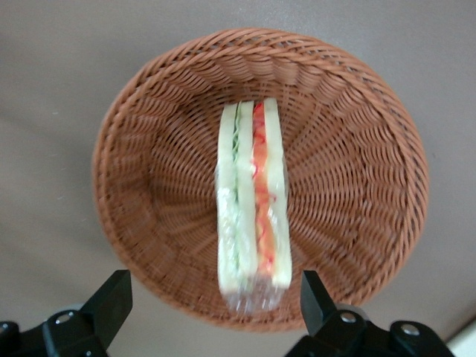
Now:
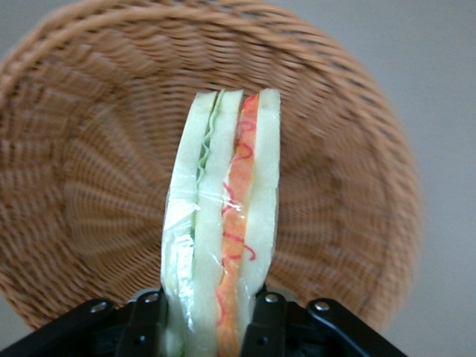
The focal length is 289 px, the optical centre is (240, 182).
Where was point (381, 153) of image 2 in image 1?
[390, 125]
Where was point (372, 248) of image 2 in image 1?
[393, 196]
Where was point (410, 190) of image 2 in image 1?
[415, 149]
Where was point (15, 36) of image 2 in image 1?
[101, 79]
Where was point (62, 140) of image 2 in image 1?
[147, 151]
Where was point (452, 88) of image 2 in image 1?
[443, 62]
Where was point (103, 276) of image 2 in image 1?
[187, 248]
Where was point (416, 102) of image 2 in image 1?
[414, 78]
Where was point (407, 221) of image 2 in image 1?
[415, 172]
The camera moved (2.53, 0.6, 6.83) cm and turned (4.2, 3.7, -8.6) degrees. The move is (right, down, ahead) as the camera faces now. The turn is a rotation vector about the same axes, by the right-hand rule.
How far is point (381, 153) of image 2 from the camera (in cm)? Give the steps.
Match in image 1: (390, 125)
Lens distortion: small
With the camera's turn undone = (390, 125) rotated by (-4.2, -3.7, 8.6) degrees = (371, 169)
Shift in y = 169 − 153 = 16 px
Pixels from centre = 169 − 182 = -13 px
Depth = (focal length × move down − pixels from centre × move ahead) / shift = (289 × 0.6 − (-13) × 6.83) / 16 = (173.4 − (-88.79)) / 16 = 262.19 / 16 = 16.4 cm
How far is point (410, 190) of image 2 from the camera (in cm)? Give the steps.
Match in image 1: (415, 149)
Lens distortion: small
With the camera's turn undone = (415, 149) rotated by (-4.2, -3.7, 8.6) degrees = (391, 195)
Shift in x = 391 − 410 = -19 px
Pixels from centre = 391 − 240 = 151 px
Depth = (focal length × move right − pixels from centre × move ahead) / shift = (289 × 2.53 − 151 × 6.83) / (-19) = (731.17 − 1031.33) / (-19) = -300.16 / (-19) = 15.8 cm
